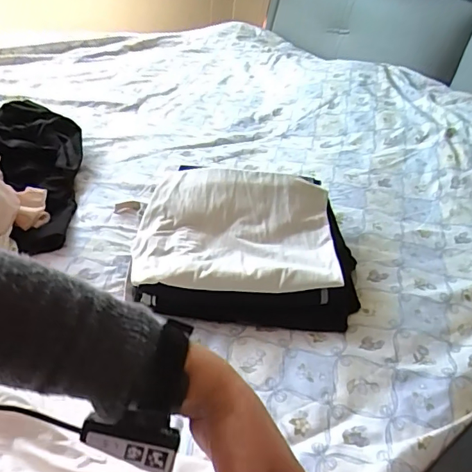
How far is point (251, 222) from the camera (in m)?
0.691
